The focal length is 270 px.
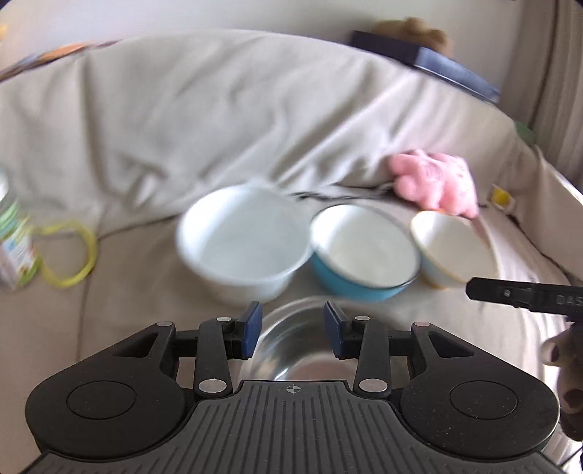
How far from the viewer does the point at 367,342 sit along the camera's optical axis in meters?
0.083

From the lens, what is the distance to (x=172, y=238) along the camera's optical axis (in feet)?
1.214

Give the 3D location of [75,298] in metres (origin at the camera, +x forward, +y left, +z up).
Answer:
(0.288, 0.304, -0.082)

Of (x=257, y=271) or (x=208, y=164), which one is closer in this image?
(x=257, y=271)

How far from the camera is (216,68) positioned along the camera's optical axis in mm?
337

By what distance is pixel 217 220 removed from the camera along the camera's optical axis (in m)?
0.336

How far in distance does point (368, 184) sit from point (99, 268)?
52.5cm

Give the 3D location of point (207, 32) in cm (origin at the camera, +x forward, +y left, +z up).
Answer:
(31.0, 12.8, 31.4)

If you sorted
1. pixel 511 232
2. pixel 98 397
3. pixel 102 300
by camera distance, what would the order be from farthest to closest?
pixel 511 232 → pixel 102 300 → pixel 98 397

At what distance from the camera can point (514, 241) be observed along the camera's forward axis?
1.780 ft

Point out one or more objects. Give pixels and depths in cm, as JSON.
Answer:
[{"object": "sofa seat", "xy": [120, 292], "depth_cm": 30.4}]

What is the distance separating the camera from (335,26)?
0.534 metres

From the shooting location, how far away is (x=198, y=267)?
9.85 inches

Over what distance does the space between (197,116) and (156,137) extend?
0.072 meters

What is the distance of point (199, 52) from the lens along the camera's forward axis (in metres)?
0.314

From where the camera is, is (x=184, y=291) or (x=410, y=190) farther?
(x=410, y=190)

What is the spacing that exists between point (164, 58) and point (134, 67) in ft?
0.159

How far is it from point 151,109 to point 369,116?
376mm
